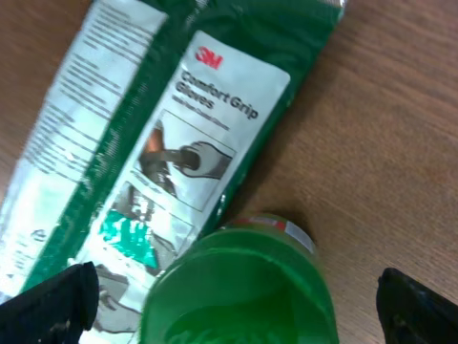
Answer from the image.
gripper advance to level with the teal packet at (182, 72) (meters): 0.113
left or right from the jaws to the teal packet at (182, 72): left
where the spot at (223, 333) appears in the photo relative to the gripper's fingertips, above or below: below
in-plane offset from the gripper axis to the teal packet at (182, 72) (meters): 0.028 left / 0.049 up
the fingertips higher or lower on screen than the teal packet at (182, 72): lower
